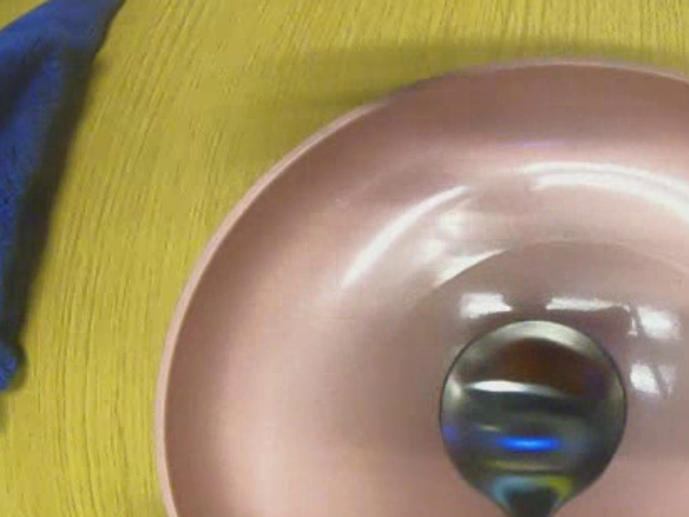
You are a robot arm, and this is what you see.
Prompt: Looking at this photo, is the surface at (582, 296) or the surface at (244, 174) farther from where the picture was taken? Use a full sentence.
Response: Seen from the camera, of the surface at (582, 296) and the surface at (244, 174) the further one is the surface at (244, 174).

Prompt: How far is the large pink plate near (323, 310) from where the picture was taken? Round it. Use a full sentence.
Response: From the viewpoint of this photo, the large pink plate near (323, 310) is 14 cm away.

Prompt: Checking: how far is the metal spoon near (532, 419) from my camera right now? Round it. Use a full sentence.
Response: The distance between the lens and the metal spoon near (532, 419) is 11 cm.

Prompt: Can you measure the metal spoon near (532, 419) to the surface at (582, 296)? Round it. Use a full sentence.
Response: The Euclidean distance from the metal spoon near (532, 419) to the surface at (582, 296) measures 4 cm.

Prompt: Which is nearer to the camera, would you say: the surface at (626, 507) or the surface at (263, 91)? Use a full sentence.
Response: Of the surface at (626, 507) and the surface at (263, 91), the shallower in depth is the surface at (626, 507).

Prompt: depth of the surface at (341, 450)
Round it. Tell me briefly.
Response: The surface at (341, 450) sits 13 cm from the camera.

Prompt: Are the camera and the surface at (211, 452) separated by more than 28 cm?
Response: No.

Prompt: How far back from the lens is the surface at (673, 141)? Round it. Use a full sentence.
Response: The camera sees the surface at (673, 141) at a depth of 12 cm.

